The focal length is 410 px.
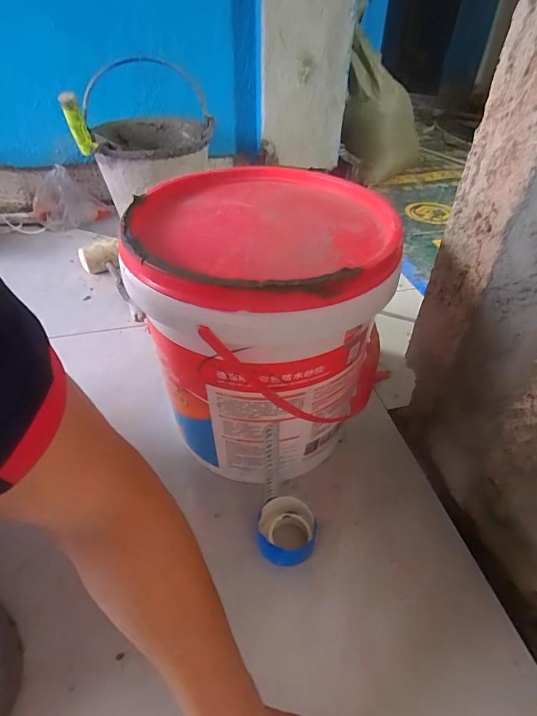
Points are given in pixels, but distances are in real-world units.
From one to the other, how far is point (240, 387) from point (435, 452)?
0.34 m

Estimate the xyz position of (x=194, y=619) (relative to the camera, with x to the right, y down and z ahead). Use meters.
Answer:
(-0.055, 0.195, 0.303)

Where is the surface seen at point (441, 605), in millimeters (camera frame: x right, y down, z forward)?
(206, 295, 483)

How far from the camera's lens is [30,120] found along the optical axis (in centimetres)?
107.2

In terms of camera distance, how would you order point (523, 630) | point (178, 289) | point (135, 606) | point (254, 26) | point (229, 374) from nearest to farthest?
point (135, 606), point (178, 289), point (229, 374), point (523, 630), point (254, 26)

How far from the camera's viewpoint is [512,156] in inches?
14.33

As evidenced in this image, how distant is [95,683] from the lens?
423 mm

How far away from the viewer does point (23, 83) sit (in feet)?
3.50

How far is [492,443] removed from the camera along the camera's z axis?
0.46m

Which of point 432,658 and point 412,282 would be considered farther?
point 412,282

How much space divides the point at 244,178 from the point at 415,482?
481 millimetres

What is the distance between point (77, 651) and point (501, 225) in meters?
0.62

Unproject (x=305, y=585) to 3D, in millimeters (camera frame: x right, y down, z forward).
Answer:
(46, 286, 510)

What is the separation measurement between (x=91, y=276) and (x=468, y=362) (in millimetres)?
844

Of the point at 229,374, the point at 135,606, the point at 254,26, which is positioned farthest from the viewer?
the point at 254,26

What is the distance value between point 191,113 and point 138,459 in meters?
1.01

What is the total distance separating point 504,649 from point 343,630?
0.569 feet

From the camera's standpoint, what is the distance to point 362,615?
1.586 ft

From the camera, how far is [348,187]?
52.1cm

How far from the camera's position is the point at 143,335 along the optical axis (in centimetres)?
82.2

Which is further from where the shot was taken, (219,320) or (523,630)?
(523,630)

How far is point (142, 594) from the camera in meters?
0.30

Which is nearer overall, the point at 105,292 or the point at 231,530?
the point at 231,530
